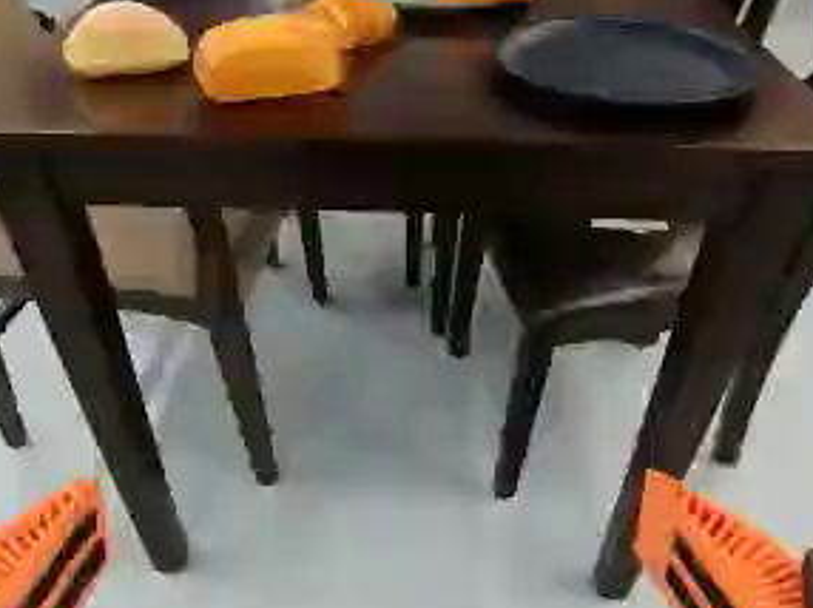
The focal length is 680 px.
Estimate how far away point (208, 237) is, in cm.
81.6
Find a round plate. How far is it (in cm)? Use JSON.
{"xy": [621, 63], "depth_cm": 66.1}
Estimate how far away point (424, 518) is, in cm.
109.3
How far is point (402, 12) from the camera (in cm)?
80.2
